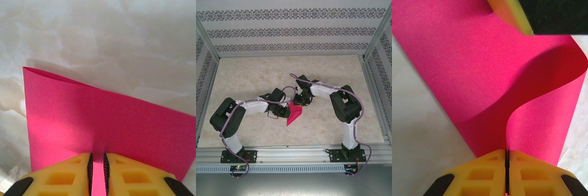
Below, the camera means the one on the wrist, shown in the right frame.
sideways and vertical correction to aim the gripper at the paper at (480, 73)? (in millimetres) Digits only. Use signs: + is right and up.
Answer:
(-14, 47)
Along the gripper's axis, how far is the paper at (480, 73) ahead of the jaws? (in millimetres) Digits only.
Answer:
11
